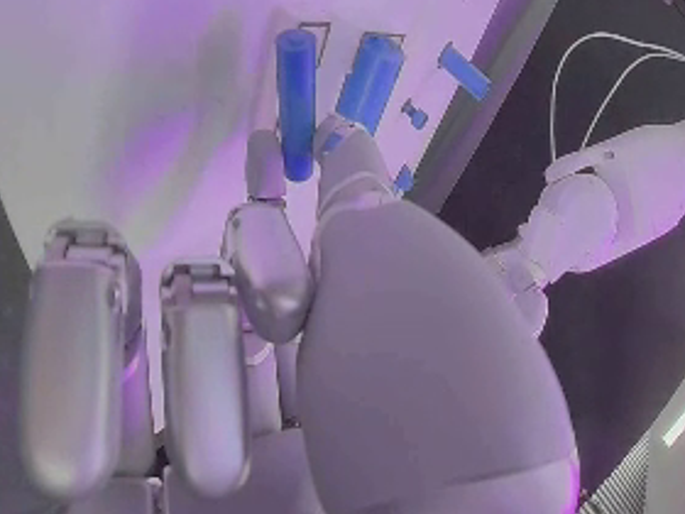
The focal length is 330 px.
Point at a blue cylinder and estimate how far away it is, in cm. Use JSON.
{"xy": [380, 59], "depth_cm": 14.9}
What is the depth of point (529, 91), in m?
0.645
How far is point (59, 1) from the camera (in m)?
0.063
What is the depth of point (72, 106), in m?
0.082
